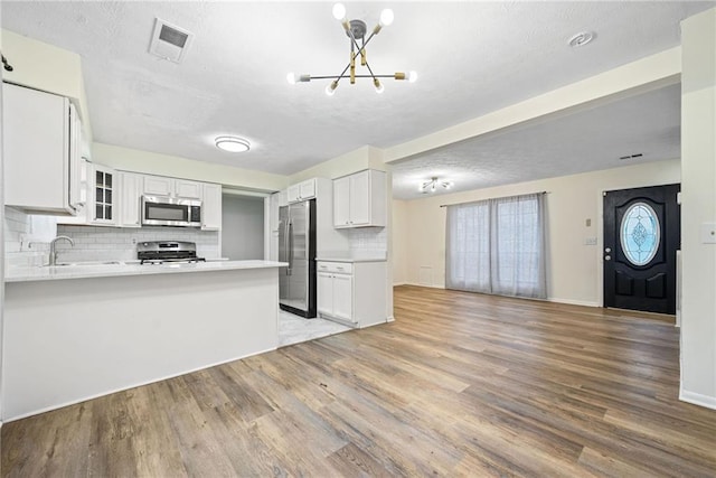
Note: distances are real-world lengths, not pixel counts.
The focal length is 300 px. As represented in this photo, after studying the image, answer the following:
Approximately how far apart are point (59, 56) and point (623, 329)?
6.27 m

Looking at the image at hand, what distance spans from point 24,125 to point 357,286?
3232mm

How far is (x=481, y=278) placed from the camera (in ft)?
22.7

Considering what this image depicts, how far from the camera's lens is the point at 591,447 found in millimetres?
1574

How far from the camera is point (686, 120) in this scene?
2.01 meters

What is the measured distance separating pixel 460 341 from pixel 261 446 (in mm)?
2401

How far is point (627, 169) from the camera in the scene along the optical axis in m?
5.06

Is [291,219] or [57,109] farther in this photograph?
[291,219]

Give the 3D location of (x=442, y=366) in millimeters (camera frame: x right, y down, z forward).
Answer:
(752, 1136, 2635)

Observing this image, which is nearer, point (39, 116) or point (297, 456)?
point (297, 456)

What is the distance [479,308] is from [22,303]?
214 inches

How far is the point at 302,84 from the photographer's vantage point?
258 cm

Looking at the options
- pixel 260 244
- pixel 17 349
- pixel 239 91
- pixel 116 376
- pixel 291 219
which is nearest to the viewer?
pixel 17 349

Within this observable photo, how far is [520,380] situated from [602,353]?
1.27 metres

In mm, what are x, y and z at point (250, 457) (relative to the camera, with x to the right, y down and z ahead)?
(-550, 1110, 1506)

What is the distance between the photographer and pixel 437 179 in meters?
6.07

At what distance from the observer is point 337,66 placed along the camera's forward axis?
235 centimetres

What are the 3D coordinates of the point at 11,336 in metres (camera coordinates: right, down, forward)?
(-2.16, 0.61, 1.85)

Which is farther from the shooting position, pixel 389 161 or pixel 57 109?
pixel 389 161

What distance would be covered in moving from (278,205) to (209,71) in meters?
3.61

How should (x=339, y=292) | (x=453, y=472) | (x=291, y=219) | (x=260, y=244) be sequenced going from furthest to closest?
(x=260, y=244), (x=291, y=219), (x=339, y=292), (x=453, y=472)

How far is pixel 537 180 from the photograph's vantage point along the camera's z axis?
612cm

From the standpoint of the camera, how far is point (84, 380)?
2076 mm
